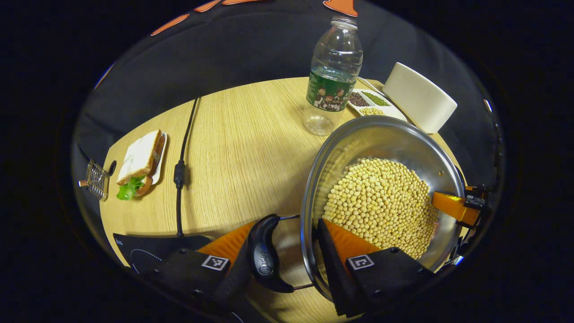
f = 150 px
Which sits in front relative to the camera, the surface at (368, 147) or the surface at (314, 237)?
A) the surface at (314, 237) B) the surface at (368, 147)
A
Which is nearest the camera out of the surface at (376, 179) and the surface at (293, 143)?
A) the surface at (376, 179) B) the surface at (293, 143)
A
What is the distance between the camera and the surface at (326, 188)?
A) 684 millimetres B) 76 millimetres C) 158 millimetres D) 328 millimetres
C
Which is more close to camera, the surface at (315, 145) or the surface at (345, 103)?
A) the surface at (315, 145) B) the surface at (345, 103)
B
